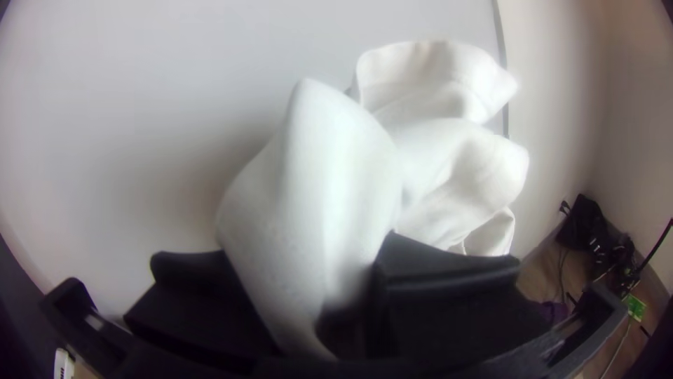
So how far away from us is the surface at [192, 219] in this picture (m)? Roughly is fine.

Approx. 0.35 metres

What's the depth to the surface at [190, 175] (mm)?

Approx. 321 millimetres

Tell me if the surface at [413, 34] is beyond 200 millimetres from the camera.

Yes

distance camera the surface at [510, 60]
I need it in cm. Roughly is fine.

Approx. 36 centimetres

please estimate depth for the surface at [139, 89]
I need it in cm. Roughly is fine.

Approx. 24 centimetres

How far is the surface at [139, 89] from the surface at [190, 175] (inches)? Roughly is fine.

Approx. 6 inches

